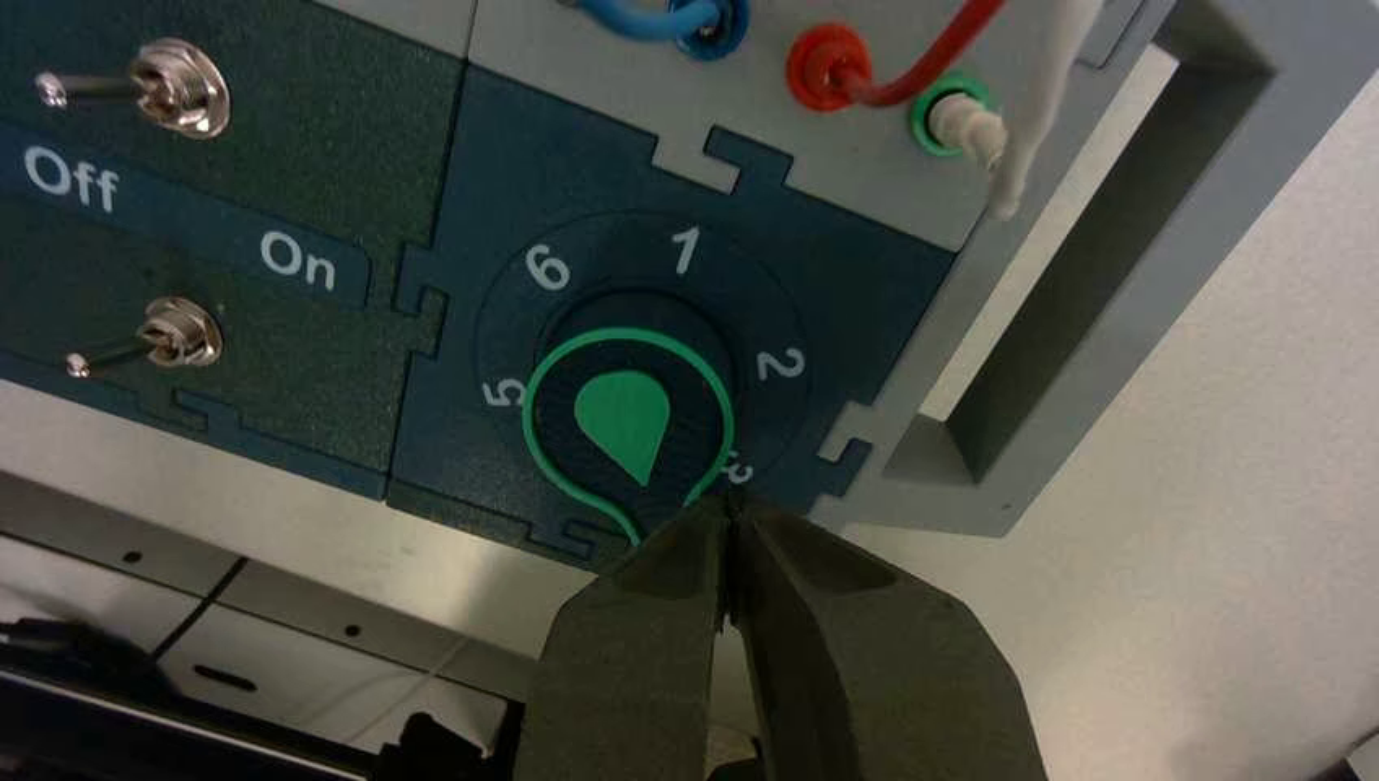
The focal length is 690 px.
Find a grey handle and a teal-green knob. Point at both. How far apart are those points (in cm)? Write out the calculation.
Grey handle: pixel (1139, 293), depth ≈ 13.3 cm
Teal-green knob: pixel (626, 423), depth ≈ 13.1 cm
Difference across the image ≈ 10.2 cm
Depth difference = 13.3 − 13.1 = 0.2 cm
Distance = √(difference across the image² + depth difference²) = √(10.2² + 0.2²) = 10.2 cm
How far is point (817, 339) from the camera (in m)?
0.143
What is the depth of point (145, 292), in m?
0.149
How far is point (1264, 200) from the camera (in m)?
0.123
